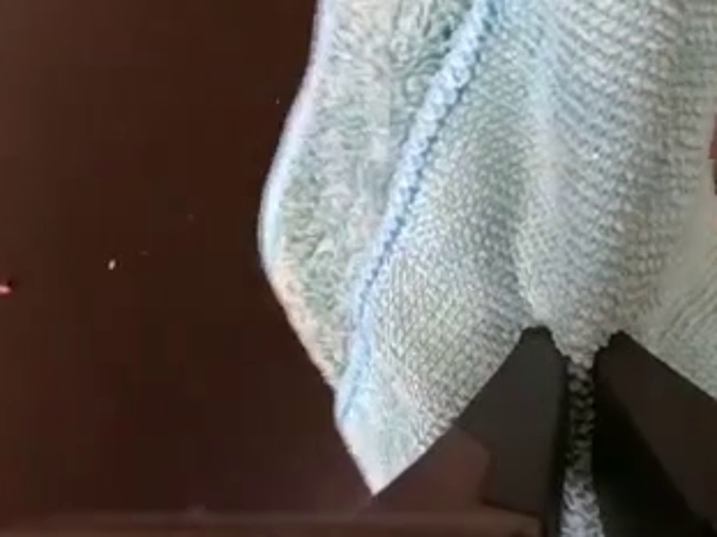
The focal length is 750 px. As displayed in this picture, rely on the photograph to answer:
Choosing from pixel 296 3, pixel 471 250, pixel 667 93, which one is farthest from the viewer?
pixel 296 3

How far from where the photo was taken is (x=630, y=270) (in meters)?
0.095

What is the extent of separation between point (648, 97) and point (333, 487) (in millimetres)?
227

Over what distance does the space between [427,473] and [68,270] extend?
235 millimetres

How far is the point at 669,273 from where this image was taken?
0.101 metres

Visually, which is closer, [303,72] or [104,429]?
[303,72]

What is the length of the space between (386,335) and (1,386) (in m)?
0.210

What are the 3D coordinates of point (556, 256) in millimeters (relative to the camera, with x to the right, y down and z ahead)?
(27, -2, 101)

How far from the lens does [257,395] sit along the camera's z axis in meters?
0.281

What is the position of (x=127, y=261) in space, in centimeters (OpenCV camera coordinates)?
(-7.6, -0.3, 27.3)

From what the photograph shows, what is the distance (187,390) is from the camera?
0.928 feet

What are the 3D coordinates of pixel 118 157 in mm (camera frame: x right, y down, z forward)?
(-77, -37, 264)

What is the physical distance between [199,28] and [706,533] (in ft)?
0.761

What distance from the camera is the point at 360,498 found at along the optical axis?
11.28 inches

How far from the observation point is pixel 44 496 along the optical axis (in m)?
0.300

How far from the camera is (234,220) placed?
265mm

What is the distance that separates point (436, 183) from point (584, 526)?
0.176ft

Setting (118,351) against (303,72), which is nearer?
(303,72)

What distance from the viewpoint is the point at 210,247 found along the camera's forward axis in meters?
0.269

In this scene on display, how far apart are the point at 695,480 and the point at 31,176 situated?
0.253m

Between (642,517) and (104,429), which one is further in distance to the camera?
(104,429)

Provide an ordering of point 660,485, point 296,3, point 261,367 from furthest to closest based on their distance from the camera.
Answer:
point 261,367 → point 296,3 → point 660,485

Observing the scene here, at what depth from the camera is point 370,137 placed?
0.132 m
